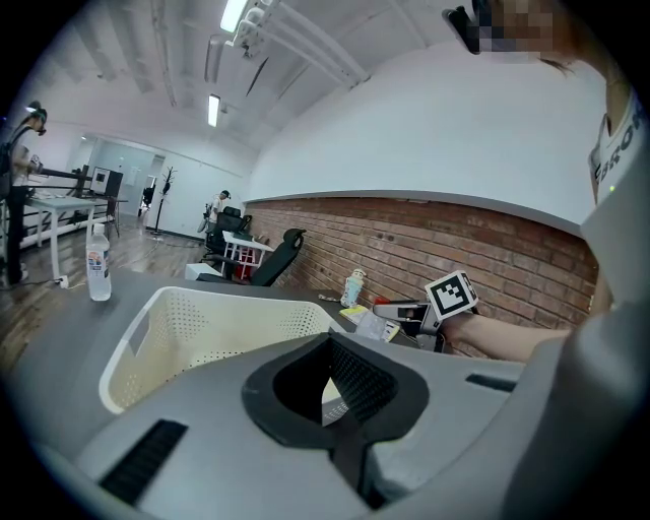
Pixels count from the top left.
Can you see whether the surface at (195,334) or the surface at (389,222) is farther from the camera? The surface at (389,222)
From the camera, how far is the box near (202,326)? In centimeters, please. 26cm
